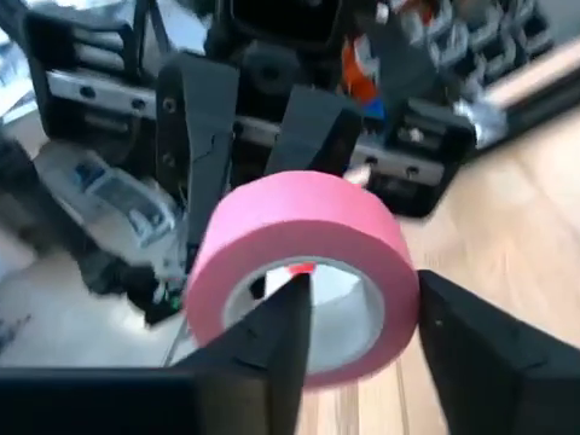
A string stretched from the surface at (x=425, y=191) to the surface at (x=133, y=236) would measure 3.890 metres.
The z-distance from the camera to the surface at (x=133, y=236) is 3.767 metres.
The camera sees the surface at (x=250, y=63) at a depth of 0.161 metres.
The surface at (x=425, y=191) lies at roughly 0.188 metres from the camera.
